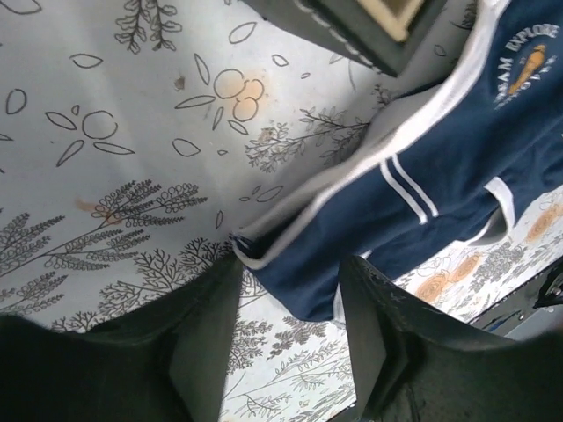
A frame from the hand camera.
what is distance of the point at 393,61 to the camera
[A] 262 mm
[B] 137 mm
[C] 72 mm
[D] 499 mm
[C]
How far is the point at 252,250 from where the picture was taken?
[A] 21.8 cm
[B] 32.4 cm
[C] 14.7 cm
[C]
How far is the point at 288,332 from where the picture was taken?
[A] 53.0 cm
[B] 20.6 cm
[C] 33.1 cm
[B]
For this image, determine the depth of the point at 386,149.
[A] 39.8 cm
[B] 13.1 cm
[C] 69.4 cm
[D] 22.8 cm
[B]
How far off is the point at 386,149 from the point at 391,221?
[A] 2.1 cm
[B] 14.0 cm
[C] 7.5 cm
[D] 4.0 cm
[D]
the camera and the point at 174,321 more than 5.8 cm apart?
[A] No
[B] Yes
[B]
